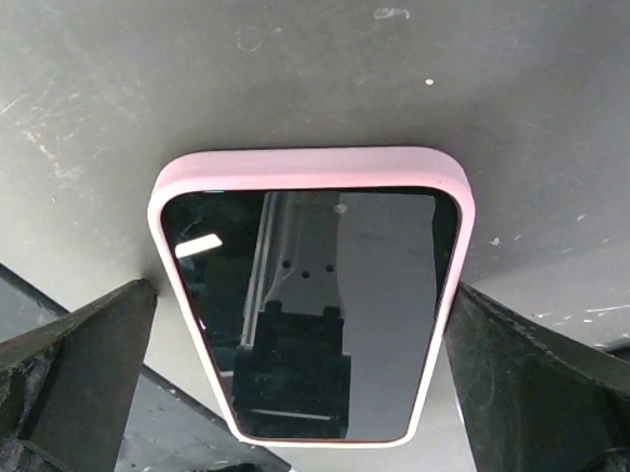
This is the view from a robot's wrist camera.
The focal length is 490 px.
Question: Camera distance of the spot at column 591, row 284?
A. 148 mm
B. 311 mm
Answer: A

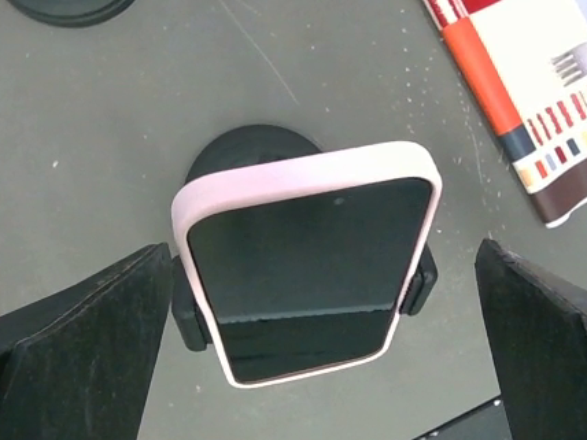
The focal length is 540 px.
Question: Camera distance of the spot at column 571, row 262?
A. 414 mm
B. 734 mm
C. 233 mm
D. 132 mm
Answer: A

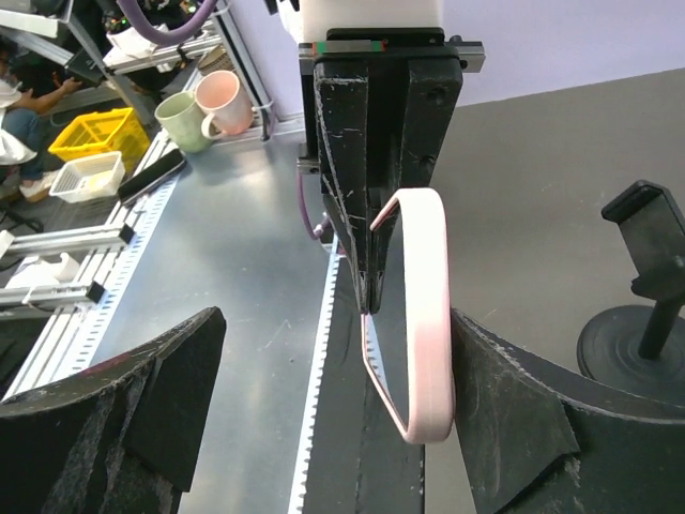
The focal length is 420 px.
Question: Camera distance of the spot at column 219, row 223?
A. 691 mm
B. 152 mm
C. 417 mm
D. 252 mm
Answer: A

